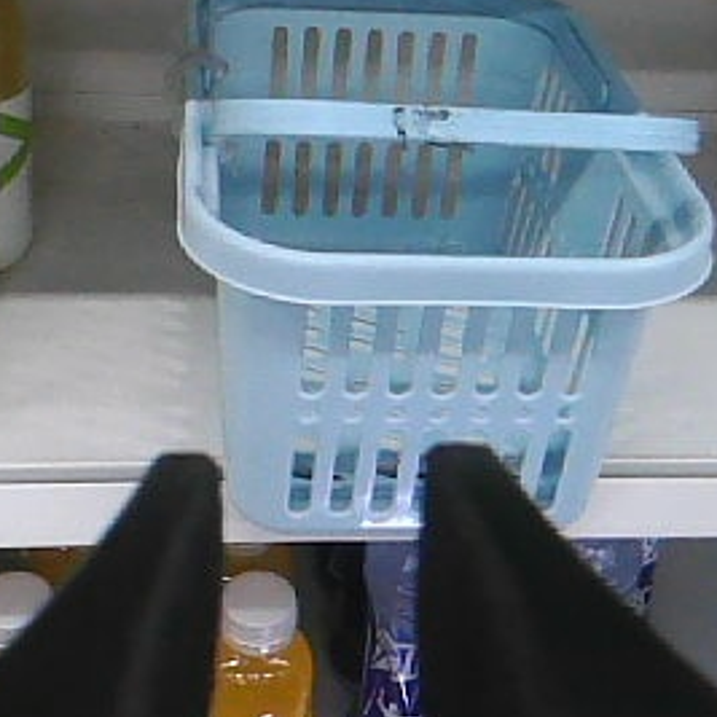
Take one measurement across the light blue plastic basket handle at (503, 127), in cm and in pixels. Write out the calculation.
Actual span ≈ 17.3 cm
Endpoints: (211, 117), (697, 134)
Apparent span = √((697 - 211)² + (134 - 117)²) = 486 px
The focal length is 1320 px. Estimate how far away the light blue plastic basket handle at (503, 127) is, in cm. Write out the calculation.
Distance from the camera = focal length · actual span / apparent span = 1320 · 17.3 / 486 = 47.0 cm
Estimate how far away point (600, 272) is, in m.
0.46
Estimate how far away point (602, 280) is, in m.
0.46
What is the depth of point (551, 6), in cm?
66.4
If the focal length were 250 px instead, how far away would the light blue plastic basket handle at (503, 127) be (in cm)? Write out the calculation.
Distance from the camera = focal length · actual span / apparent span = 250 · 17.3 / 486 = 8.9 cm
